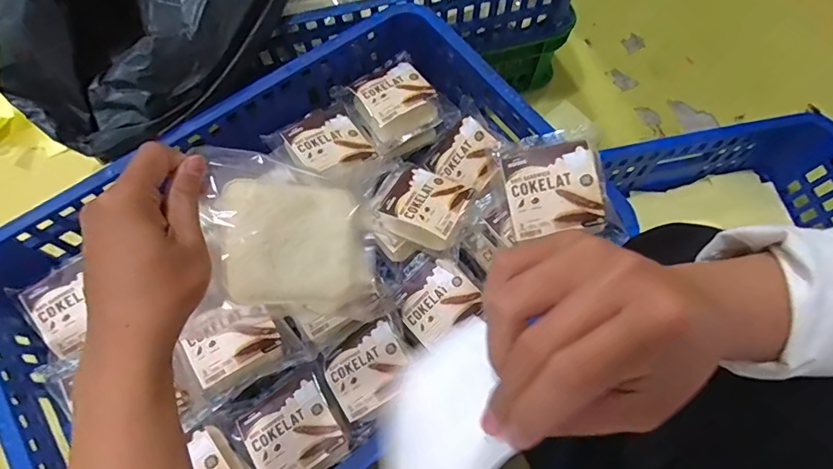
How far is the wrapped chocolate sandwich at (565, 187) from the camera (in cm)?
48.7
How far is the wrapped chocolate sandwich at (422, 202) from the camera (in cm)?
57.1
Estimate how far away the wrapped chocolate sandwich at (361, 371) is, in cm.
52.3
